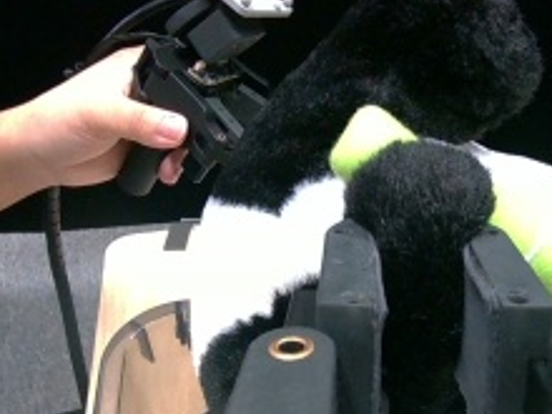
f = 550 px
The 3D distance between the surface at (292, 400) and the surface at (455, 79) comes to 3.2 in.
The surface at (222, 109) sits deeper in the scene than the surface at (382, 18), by 7.9 in.
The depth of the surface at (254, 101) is 14.3 in.
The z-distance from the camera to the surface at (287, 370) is 2.6 in.
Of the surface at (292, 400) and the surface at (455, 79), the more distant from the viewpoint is the surface at (455, 79).
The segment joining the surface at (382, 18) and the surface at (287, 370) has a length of 3.3 in.
